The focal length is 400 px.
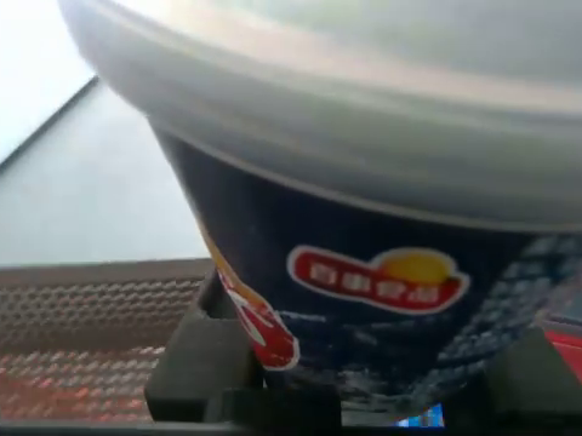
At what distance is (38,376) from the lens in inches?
12.86

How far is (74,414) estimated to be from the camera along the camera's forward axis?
311 millimetres

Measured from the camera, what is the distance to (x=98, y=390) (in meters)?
0.318

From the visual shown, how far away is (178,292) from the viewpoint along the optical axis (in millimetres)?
290

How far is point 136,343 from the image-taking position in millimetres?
322

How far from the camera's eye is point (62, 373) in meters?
0.327

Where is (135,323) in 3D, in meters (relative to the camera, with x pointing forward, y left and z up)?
(0.309, 0.120, -0.083)

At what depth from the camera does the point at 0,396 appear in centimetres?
31.9

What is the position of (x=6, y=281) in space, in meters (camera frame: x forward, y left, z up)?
(0.293, 0.205, -0.046)

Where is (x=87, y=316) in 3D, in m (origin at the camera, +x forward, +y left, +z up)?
(0.309, 0.156, -0.077)

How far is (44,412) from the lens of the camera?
0.313m

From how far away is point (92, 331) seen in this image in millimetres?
317
